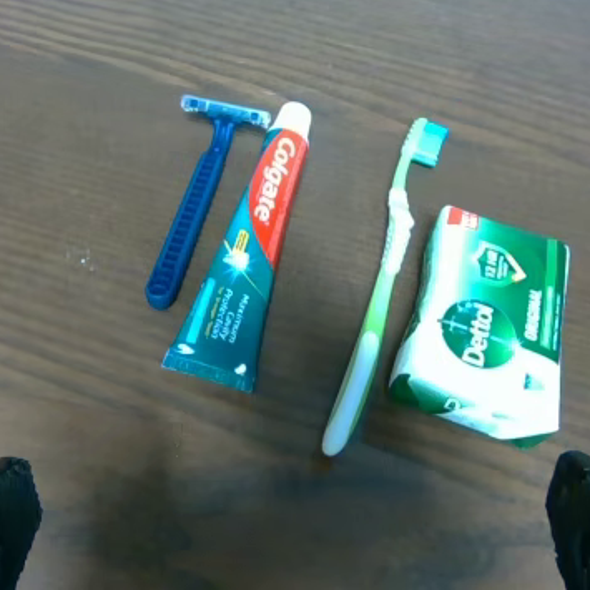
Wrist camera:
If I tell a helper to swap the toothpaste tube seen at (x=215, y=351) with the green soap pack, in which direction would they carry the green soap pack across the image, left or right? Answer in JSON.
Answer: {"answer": "left"}
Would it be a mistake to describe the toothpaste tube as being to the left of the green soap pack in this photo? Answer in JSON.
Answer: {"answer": "no"}
